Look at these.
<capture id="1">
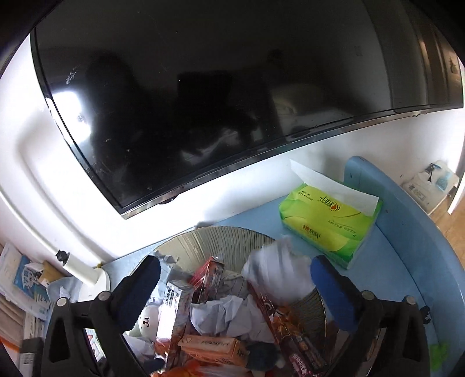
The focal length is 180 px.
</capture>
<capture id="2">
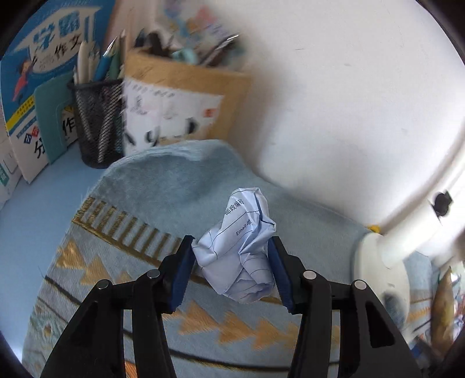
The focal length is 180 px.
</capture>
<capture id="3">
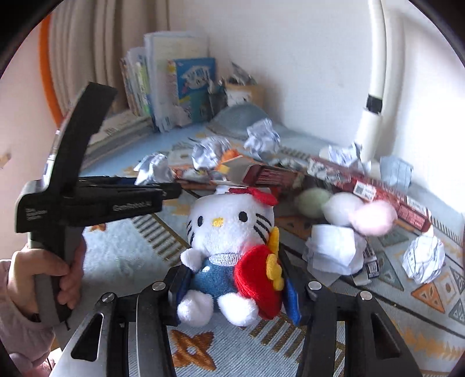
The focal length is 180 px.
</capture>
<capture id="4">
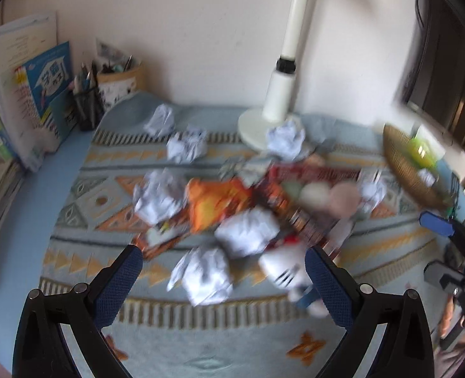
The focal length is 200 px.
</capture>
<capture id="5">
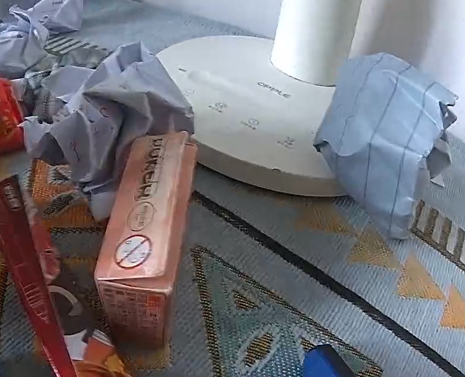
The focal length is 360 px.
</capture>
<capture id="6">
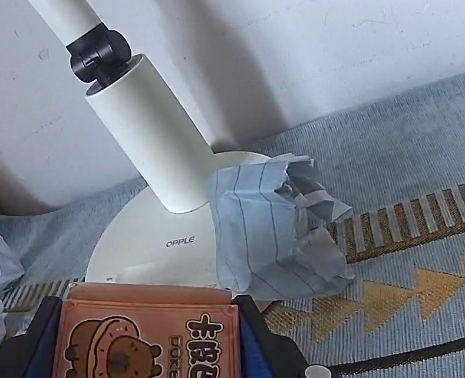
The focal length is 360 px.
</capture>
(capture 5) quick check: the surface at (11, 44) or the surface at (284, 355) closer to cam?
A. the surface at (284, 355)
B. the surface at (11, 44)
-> A.
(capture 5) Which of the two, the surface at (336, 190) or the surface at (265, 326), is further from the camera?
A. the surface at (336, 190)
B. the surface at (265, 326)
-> A.
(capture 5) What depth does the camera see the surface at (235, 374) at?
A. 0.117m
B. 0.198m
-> A.
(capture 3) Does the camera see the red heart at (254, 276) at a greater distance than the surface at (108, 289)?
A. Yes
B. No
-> B.
